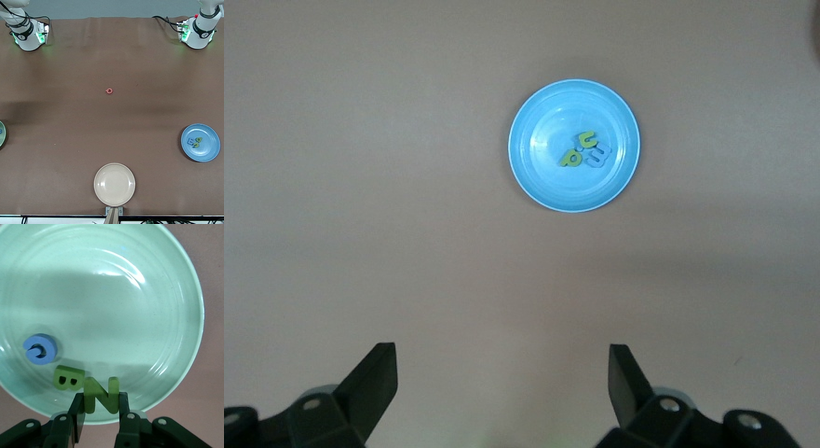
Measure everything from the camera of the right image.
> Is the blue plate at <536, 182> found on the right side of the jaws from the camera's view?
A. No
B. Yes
B. Yes
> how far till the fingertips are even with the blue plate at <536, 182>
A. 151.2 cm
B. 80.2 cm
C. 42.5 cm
C. 42.5 cm
